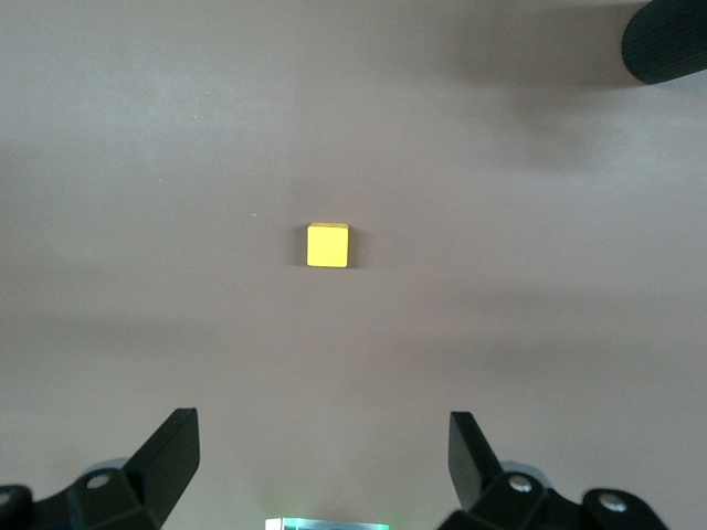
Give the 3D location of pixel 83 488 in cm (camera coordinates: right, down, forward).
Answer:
(-6.7, 5.5, 10.5)

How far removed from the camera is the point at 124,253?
0.583 meters

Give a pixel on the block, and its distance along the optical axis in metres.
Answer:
(326,244), 0.529 metres

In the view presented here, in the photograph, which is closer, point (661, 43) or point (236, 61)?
point (661, 43)

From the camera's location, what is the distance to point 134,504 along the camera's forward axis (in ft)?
0.351

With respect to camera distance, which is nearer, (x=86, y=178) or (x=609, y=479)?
(x=86, y=178)

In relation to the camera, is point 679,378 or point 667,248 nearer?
point 667,248

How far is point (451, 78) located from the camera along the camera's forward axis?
536mm

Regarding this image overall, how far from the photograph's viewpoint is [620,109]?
543mm

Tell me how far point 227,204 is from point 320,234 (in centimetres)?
14.2

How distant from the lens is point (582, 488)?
25.83 inches

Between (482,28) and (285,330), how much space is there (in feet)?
1.541

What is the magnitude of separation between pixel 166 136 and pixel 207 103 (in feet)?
0.227

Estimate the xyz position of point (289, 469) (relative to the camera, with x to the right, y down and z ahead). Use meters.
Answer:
(-0.102, 0.312, 0.653)

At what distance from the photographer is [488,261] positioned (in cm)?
58.4

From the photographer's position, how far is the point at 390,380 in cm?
62.0

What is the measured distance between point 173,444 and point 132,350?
557 mm

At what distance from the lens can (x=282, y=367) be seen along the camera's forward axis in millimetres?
617
